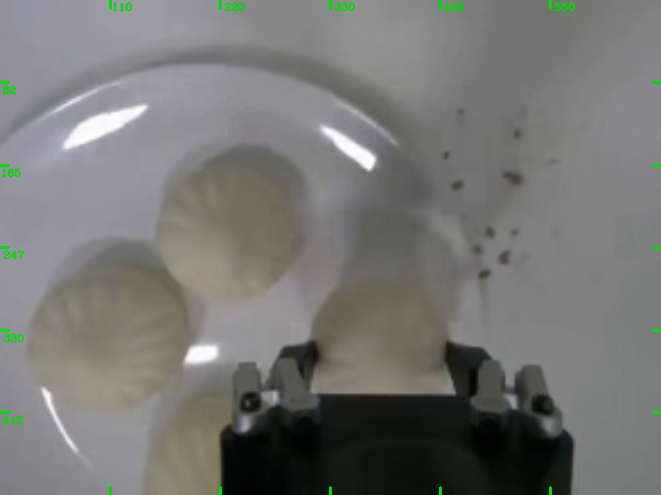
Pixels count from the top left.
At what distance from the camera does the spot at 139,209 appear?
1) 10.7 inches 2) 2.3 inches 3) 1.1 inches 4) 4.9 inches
1)
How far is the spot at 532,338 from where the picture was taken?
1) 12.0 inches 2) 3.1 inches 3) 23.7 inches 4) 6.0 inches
1)
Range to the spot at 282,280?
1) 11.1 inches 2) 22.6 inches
1)
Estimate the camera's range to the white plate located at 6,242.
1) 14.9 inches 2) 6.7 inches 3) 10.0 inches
3)
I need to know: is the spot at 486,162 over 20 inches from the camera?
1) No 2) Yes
1)
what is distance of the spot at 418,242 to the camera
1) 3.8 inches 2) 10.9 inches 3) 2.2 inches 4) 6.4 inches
2)
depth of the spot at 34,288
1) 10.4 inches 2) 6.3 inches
1)
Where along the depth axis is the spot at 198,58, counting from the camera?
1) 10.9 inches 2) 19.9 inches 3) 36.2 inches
1)
